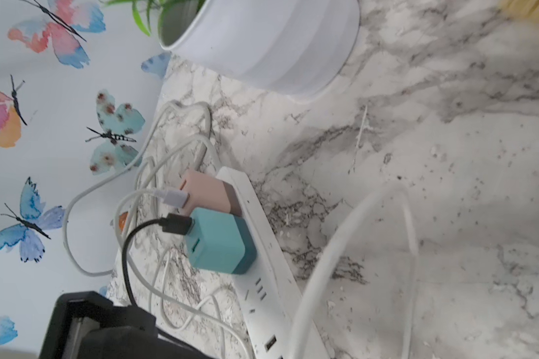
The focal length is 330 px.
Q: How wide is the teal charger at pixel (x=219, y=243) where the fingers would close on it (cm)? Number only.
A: 5.2
